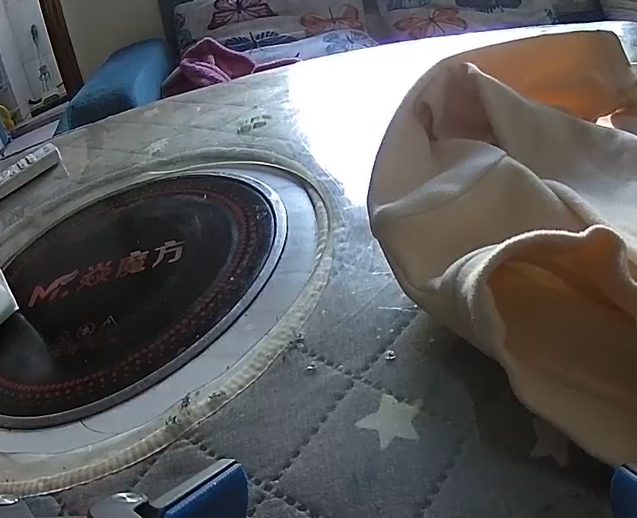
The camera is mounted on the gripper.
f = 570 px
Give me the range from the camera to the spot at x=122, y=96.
~4.1 ft.
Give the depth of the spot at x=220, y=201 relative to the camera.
~1.2 ft.
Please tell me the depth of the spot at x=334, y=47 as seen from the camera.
~5.3 ft.
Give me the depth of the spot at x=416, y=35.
~5.7 ft.
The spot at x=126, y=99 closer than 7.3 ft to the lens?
Yes.
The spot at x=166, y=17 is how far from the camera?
~5.8 ft.
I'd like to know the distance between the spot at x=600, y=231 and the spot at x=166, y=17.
~6.2 ft.
